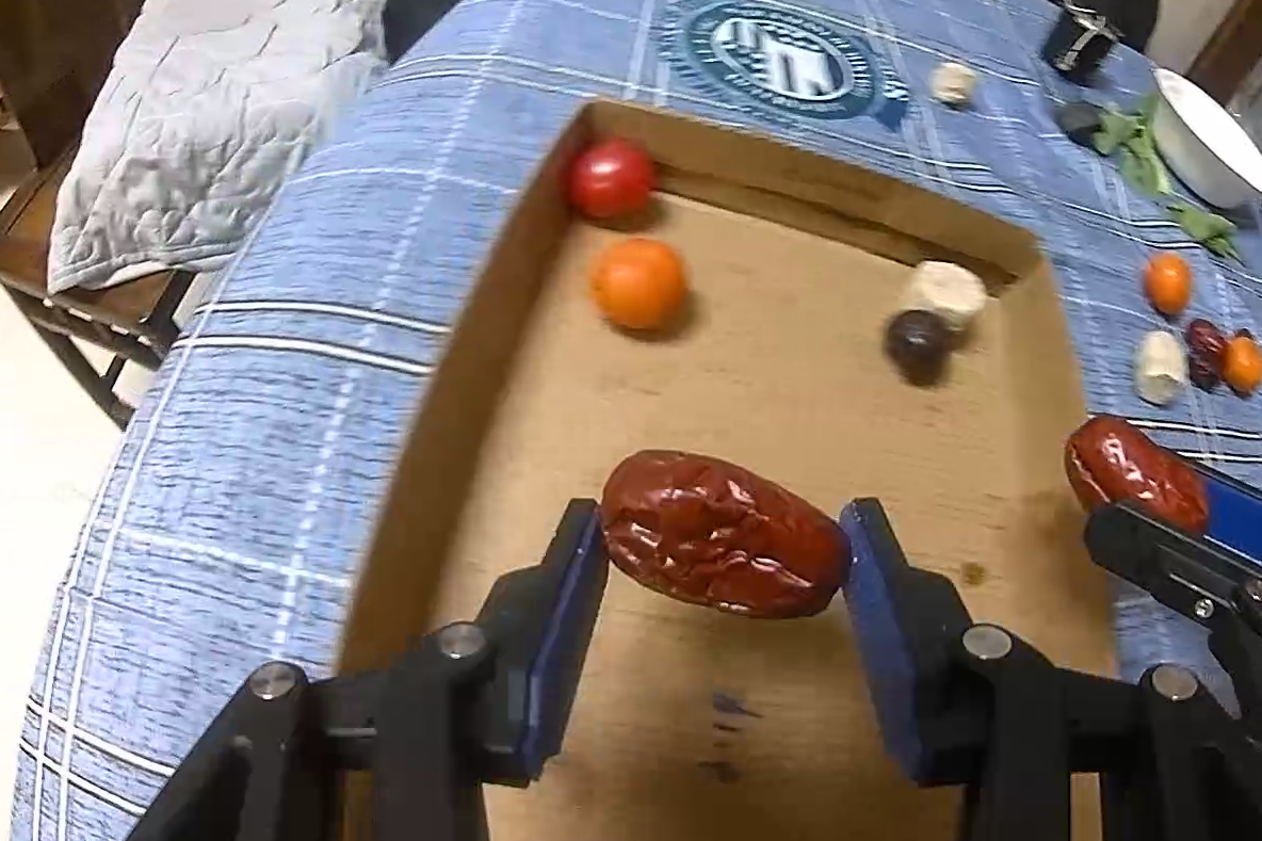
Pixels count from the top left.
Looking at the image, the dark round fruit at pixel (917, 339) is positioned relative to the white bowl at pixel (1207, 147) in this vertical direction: down.
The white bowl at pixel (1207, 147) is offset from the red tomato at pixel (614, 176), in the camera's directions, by 408mm to the right, 90mm up and 152mm forward.
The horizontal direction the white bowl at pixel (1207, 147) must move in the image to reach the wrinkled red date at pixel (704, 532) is left.
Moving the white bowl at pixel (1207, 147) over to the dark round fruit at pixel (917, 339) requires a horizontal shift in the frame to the left.
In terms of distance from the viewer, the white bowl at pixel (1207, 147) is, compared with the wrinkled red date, farther.
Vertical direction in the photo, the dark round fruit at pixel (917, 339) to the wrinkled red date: down.
